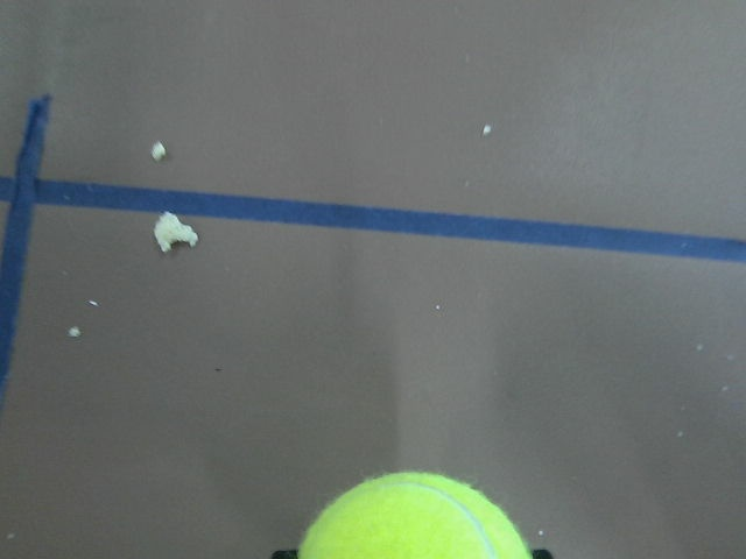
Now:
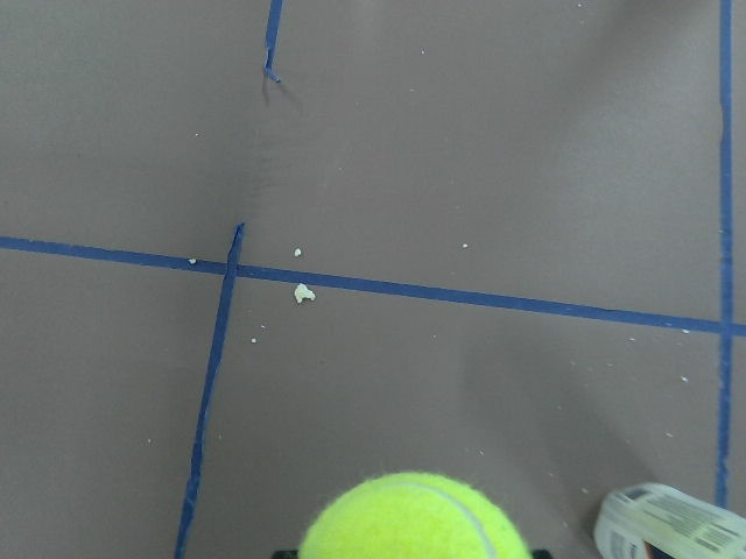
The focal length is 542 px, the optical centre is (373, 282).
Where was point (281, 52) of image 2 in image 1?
out of view
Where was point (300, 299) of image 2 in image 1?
[166, 245]
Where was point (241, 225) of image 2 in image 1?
[44, 101]
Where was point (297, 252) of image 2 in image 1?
[159, 151]
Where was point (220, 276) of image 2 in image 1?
[4, 204]
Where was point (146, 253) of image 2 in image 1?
out of view
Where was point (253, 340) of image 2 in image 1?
[73, 332]
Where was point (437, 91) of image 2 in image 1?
out of view
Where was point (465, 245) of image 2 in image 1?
[487, 128]
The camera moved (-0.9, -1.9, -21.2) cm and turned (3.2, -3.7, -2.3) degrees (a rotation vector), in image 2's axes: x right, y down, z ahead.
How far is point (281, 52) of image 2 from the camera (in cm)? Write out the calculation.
Same point in image 1: out of view, so can't triangulate
Depth by eye ~ 46.8 cm
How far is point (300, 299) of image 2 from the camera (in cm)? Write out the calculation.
Same point in image 1: (166, 245)
Lens distortion: small
With the camera's turn undone = (166, 245) rotated by (-3.2, 3.7, 2.3) degrees = (207, 268)
Parallax in x = 207 - 300 = -93 px
Pixels from centre = 207 - 373 = -166 px
Depth = (focal length * move right - pixels from centre * move ahead) / parallax = (542 * (-0.9) - (-166) * (-21.2)) / (-93) = (-487.8 - 3519.2) / (-93) = -4007 / (-93) = 43.1 cm
